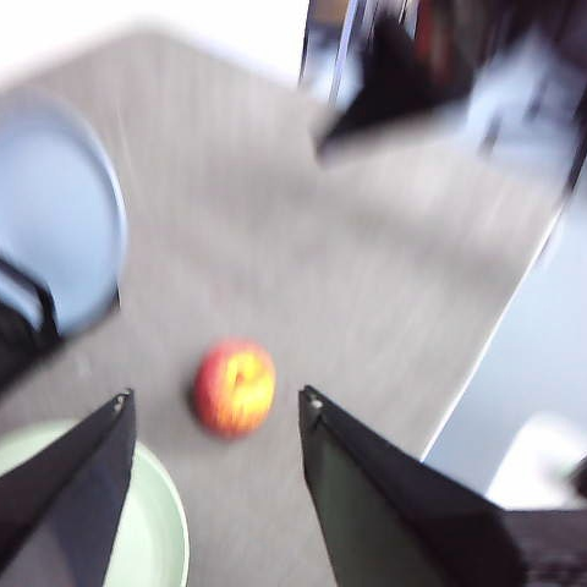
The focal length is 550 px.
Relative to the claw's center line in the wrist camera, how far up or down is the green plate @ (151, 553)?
down: 0.260 metres
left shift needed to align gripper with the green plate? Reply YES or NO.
YES
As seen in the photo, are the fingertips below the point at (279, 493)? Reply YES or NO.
NO
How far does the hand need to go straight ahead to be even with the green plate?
0.212 metres
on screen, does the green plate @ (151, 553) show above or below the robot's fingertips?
below
